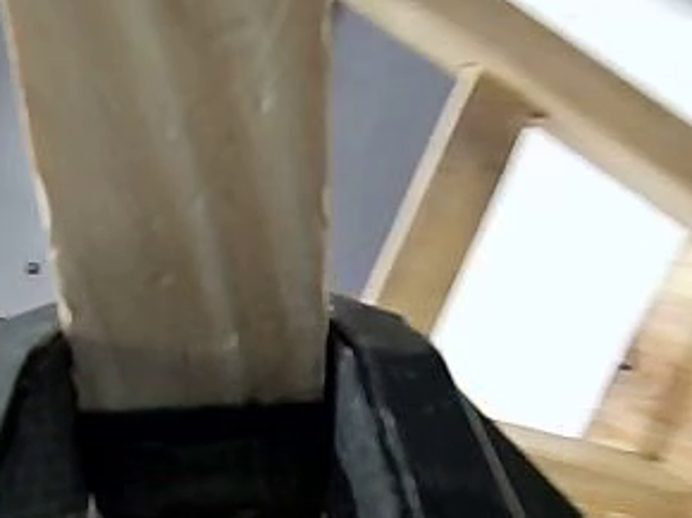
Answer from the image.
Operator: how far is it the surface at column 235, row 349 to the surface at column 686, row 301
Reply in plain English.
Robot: As the crow flies, the surface at column 235, row 349 to the surface at column 686, row 301 is 300 mm.
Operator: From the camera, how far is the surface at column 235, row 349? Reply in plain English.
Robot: The surface at column 235, row 349 is at a depth of 75 mm.
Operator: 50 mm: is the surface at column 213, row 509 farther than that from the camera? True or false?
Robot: True
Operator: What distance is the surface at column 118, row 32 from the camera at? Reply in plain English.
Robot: The camera is separated from the surface at column 118, row 32 by 67 mm.
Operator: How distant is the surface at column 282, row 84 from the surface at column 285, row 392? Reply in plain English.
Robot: The direct distance between the surface at column 285, row 392 and the surface at column 282, row 84 works out to 32 mm.
